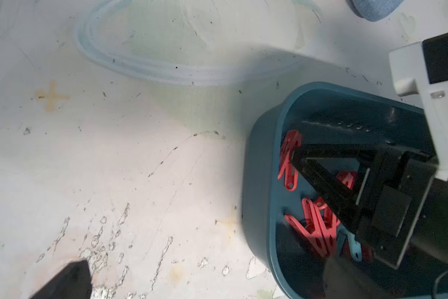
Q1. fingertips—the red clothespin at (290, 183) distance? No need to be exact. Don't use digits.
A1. eighteen centimetres

